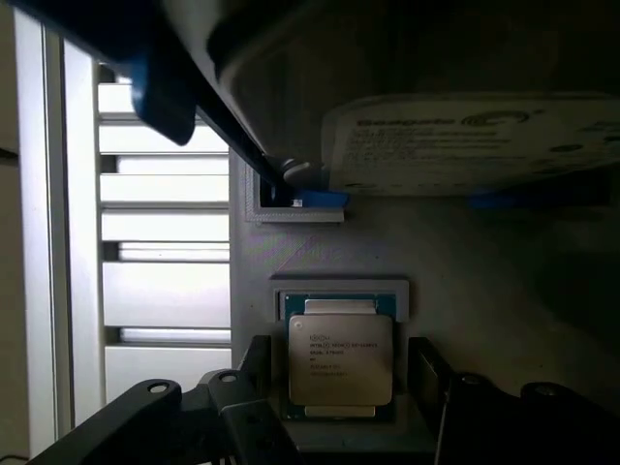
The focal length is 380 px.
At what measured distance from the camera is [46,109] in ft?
0.550

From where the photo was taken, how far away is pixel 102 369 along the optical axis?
0.175 m

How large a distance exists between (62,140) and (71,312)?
0.259 feet

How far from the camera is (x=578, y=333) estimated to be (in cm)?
16.0

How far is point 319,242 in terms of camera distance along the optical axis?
161mm

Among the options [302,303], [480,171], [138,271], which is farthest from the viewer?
[138,271]

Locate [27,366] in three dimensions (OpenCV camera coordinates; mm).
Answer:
(-132, 61, 177)

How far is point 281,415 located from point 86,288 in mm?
105

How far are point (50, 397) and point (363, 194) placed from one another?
0.554 feet

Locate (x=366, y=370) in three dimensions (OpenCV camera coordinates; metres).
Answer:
(0.022, 0.052, 0.149)

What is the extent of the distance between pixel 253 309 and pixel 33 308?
0.102 m

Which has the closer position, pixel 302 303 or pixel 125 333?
pixel 302 303

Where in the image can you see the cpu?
[339, 357]

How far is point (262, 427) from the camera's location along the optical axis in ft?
0.253

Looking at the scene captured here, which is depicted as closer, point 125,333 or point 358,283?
point 358,283

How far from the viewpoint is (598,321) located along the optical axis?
15.9 cm

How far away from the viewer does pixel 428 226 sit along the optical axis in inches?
6.30

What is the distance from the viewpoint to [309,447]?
0.529 ft
